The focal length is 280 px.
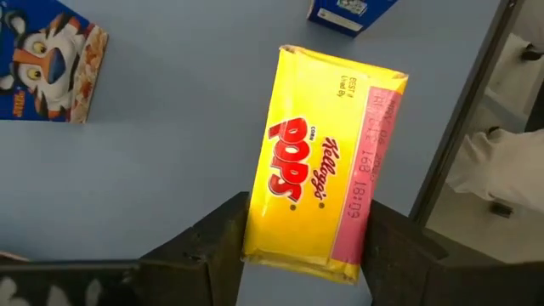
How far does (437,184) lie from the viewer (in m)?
0.237

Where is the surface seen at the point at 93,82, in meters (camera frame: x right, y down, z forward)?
(-0.138, -0.055, 0.207)

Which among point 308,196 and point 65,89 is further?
point 65,89

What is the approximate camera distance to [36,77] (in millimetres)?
161

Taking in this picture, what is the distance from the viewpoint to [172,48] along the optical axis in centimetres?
21.2

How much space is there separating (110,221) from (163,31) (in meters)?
0.157

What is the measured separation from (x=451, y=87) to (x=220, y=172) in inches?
8.17

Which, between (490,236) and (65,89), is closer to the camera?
(65,89)

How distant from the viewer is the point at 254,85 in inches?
8.65

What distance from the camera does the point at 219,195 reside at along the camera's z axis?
0.226 meters

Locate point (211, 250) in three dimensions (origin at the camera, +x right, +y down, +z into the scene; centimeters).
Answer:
(-1.4, 2.2, 6.3)

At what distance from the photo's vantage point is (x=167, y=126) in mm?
218

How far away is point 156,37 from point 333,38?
0.454 feet

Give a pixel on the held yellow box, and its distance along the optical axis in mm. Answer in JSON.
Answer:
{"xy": [327, 161], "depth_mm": 84}

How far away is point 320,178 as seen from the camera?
0.084 m

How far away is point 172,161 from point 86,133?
69 millimetres

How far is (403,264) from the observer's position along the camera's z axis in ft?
0.220

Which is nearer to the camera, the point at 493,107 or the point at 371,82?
the point at 371,82
